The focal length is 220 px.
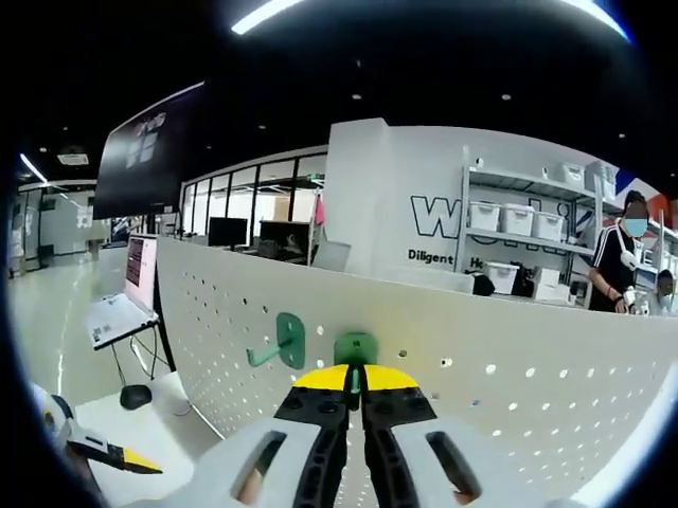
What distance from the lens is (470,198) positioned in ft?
6.965

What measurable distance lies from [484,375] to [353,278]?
93 mm

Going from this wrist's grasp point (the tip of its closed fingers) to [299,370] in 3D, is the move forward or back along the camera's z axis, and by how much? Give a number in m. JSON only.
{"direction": "forward", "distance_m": 0.021}

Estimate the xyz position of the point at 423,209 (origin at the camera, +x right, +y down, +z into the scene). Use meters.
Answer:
(0.818, -0.581, 2.428)

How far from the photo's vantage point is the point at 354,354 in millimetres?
119

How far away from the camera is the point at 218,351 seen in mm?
203

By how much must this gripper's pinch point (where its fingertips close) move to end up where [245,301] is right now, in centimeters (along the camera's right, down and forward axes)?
(-10.0, -2.1, 4.3)

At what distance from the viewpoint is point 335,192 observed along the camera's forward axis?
2.699 m

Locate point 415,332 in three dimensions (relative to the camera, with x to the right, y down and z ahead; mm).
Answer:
(34, 38, 110)

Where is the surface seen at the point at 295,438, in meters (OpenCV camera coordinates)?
(-0.016, 0.050, 0.047)

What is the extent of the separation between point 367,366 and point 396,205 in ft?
8.498

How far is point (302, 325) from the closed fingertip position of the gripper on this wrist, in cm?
4.7

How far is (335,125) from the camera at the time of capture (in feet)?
8.570

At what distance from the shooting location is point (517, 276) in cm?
174.5

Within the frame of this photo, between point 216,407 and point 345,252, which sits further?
point 345,252

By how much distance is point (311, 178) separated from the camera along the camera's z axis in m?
3.442

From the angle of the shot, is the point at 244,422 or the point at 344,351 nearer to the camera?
the point at 344,351

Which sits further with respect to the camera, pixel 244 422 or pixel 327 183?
pixel 327 183

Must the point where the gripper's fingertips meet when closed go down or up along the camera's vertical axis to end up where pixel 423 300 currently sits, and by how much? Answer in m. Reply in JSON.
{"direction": "up", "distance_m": 0.035}

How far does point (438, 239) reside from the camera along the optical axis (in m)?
2.398

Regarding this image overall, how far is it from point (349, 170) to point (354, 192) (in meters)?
0.288

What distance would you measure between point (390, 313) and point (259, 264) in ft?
0.328

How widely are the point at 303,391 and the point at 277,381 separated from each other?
0.372ft

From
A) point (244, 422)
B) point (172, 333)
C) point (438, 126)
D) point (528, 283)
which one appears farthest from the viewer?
point (438, 126)

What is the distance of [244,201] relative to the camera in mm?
4167

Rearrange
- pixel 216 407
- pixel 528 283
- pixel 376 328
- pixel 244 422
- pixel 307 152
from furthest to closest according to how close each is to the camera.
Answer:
pixel 307 152 → pixel 528 283 → pixel 216 407 → pixel 244 422 → pixel 376 328

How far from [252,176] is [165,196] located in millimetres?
4240
